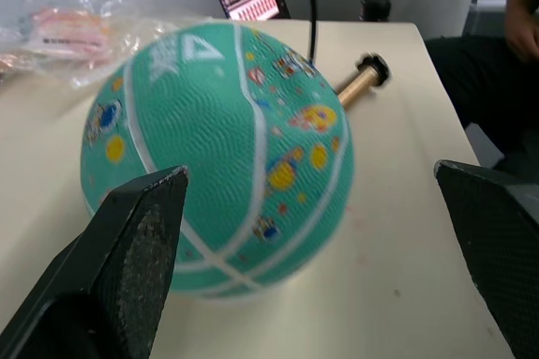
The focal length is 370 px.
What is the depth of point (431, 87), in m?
0.49
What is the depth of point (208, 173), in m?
0.15
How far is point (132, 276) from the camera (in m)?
0.07
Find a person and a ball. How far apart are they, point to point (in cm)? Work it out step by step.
Person: pixel (531, 19), depth: about 87.5 cm
Ball: pixel (217, 158), depth: about 15.6 cm
Difference in the image plane: about 70.2 cm
Depth difference = 87.5 - 15.6 = 71.9 cm
Straight-line distance = sqrt(difference in the image plane^2 + depth difference^2) = sqrt(70.2^2 + 71.9^2) = 100.5 cm
